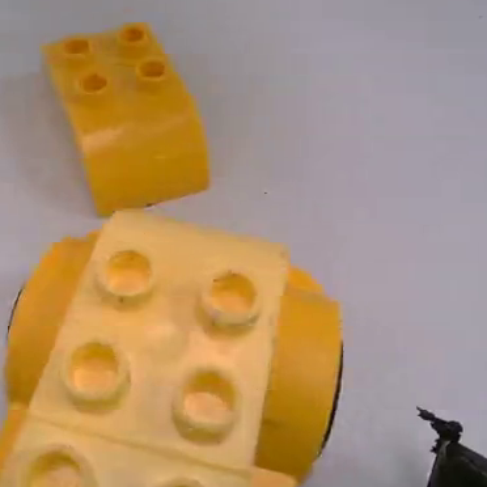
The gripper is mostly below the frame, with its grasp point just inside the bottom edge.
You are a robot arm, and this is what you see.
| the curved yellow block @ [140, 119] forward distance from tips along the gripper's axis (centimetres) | 6 |
